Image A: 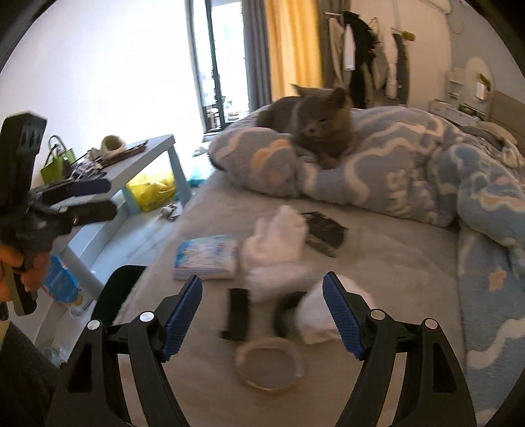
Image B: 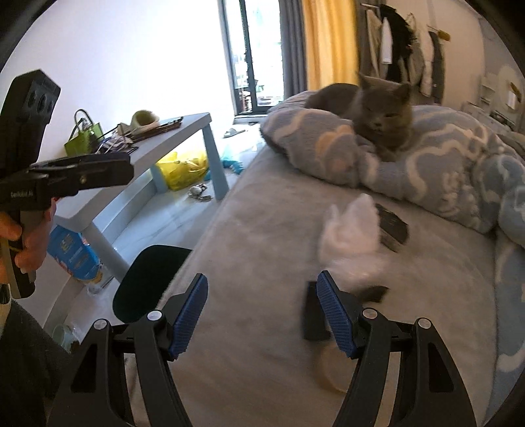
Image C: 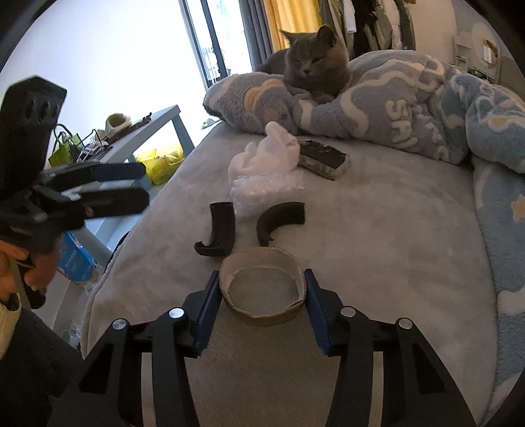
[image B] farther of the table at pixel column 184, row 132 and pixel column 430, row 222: the table at pixel column 184, row 132
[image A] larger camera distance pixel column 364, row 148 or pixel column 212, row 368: pixel column 364, row 148
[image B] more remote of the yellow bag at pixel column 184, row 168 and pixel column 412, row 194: the yellow bag at pixel column 184, row 168
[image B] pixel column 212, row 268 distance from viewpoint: 0.20 m
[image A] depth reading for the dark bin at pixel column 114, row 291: 0.40 m
